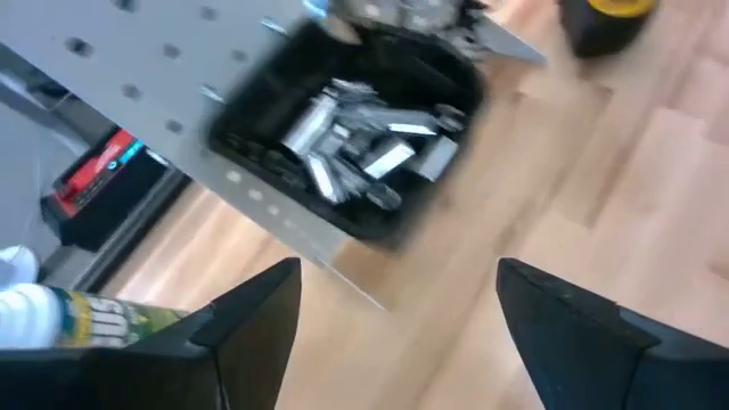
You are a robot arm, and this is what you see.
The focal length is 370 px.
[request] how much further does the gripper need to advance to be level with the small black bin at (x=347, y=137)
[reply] 3.9 inches forward.
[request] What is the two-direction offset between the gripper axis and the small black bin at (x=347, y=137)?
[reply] The alignment correction needed for the small black bin at (x=347, y=137) in the tool frame is 0.8 inches to the left and 0.9 inches up.
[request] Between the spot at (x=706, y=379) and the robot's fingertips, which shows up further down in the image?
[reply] The spot at (x=706, y=379) is further down in the image.
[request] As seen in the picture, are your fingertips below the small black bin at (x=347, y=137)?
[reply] Yes.
